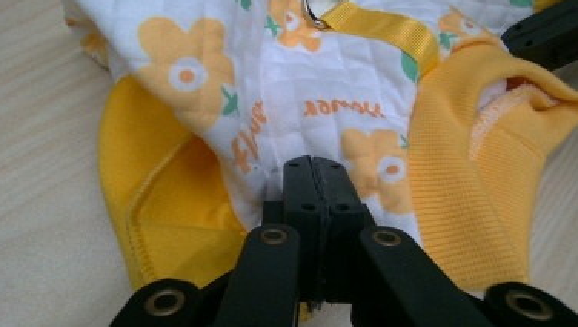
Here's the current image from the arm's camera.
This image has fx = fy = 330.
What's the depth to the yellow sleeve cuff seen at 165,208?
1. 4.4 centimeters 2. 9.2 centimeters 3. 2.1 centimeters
2
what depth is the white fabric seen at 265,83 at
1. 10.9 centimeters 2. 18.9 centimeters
1
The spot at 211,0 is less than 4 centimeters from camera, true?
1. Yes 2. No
2
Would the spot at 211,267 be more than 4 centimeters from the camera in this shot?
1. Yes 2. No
1
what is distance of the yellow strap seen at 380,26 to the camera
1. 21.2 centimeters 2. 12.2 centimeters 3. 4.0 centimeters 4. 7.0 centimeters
2
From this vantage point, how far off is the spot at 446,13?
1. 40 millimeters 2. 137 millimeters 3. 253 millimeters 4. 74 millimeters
2
